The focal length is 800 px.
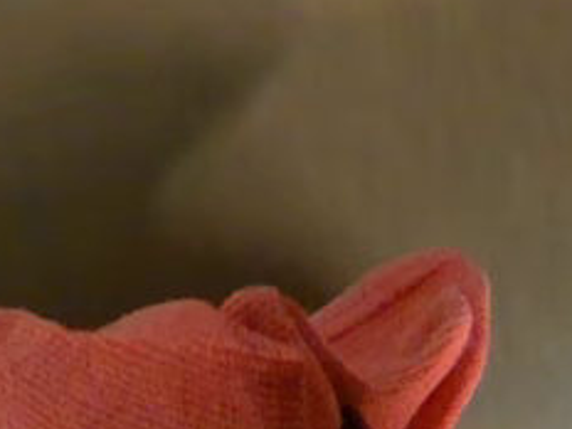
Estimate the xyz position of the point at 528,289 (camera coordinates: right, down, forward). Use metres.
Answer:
(0.076, 0.024, 0.247)

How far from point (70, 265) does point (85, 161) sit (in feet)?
0.12

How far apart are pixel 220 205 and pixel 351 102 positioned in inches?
2.13

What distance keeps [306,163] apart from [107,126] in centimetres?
6.9

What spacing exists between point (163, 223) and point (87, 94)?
0.170 ft

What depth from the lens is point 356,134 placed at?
0.861 ft

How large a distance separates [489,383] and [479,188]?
6.1 centimetres

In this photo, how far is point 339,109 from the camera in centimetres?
26.4

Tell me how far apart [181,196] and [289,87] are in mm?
50

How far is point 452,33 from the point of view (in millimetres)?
264

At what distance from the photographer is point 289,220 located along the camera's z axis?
261 mm

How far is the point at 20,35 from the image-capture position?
28.3 cm

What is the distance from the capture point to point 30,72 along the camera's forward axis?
28.0cm

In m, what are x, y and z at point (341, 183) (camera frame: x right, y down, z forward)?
(0.018, -0.009, 0.261)

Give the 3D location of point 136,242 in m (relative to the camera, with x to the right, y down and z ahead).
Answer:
(-0.049, 0.010, 0.266)

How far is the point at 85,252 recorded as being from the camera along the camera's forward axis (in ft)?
0.88

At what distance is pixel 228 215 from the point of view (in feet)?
0.86

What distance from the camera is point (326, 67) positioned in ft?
0.88
